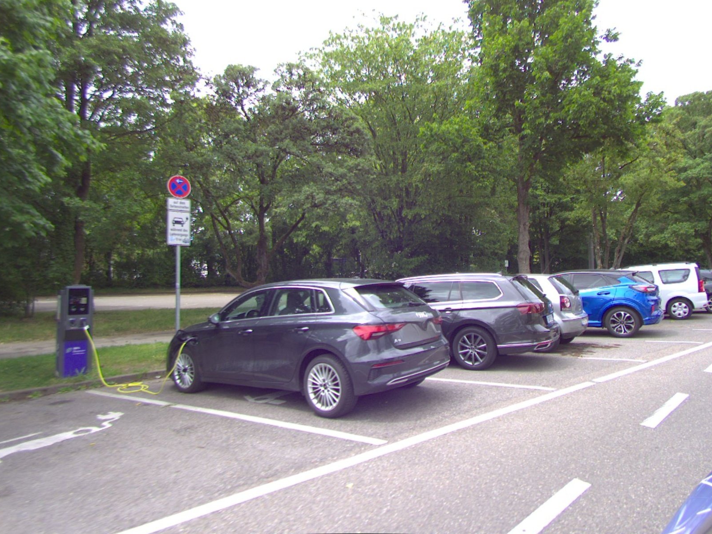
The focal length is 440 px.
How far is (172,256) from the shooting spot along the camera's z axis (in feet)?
112

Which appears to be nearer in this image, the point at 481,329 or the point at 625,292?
the point at 481,329

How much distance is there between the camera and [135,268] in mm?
33170

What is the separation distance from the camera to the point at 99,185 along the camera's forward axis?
17530mm

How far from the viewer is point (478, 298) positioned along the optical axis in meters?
6.82

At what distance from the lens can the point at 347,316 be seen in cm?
465

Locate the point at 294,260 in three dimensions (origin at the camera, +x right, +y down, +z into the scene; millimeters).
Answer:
(-5105, -565, 36668)

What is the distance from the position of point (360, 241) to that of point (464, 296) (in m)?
25.3

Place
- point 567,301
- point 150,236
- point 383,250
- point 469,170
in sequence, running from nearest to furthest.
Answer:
point 567,301 → point 469,170 → point 383,250 → point 150,236

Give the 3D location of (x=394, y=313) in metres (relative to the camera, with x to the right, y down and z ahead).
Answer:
(0.39, 0.46, 4.49)

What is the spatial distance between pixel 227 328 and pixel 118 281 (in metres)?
32.2

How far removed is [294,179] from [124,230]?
538 centimetres

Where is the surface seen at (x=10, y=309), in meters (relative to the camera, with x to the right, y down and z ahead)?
(-10.96, 1.28, 14.16)

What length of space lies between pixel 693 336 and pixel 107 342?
12726mm

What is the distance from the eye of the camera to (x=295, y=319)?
495cm

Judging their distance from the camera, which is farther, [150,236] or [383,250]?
[150,236]

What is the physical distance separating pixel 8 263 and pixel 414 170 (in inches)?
543

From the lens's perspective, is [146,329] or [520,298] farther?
[146,329]

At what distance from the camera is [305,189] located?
1377cm

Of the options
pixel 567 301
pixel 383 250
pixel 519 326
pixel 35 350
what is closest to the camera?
pixel 519 326

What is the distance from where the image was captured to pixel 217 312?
5613mm

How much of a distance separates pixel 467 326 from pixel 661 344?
420cm

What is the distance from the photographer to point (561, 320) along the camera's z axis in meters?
7.94
